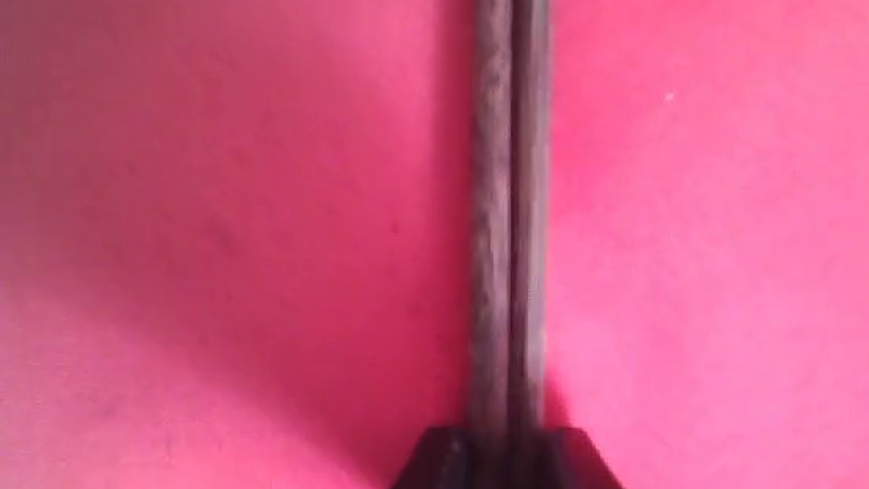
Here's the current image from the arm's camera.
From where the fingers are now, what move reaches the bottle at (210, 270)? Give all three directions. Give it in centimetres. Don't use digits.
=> no bottle visible
